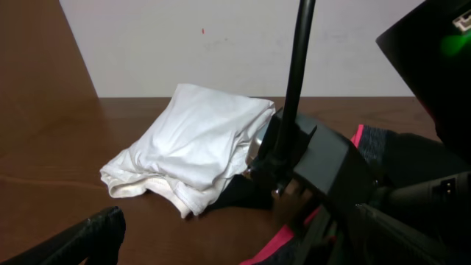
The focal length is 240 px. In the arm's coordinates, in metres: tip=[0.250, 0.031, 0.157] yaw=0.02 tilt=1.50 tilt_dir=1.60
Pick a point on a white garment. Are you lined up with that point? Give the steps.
White garment: at (184, 160)
Going straight down, the gripper lands: below the image
Gap right in the image ~ -0.071 m
Gap up in the image ~ 0.170 m
Image right, in the arm's axes = (cos(yaw), sin(yaw)) = (cos(0.02), sin(0.02)) = (1.000, 0.020)
Image up, in the arm's axes = (-sin(yaw), cos(yaw)) = (-0.020, 1.000)
Move = gap right * image right + gap up * image up = -0.071 * (1.000, 0.020) + 0.170 * (-0.020, 1.000) = (-0.074, 0.169) m
New position = tip + move = (0.250, 0.031) + (-0.074, 0.169) = (0.176, 0.200) m
Distance to move = sqrt((-0.074)**2 + 0.169**2) = 0.184 m
Lined up (within 0.02 m)? 0.184 >= 0.02, so no
